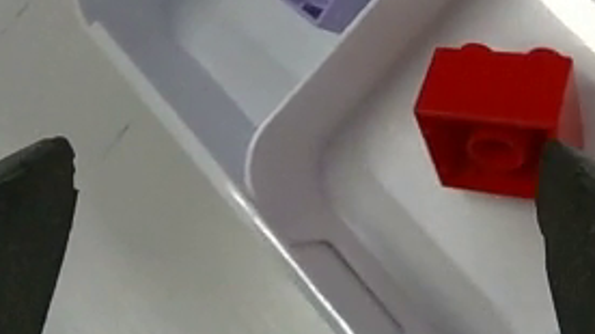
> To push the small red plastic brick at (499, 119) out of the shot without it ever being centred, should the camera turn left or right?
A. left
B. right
A
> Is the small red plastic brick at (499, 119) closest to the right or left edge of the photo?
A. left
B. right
B
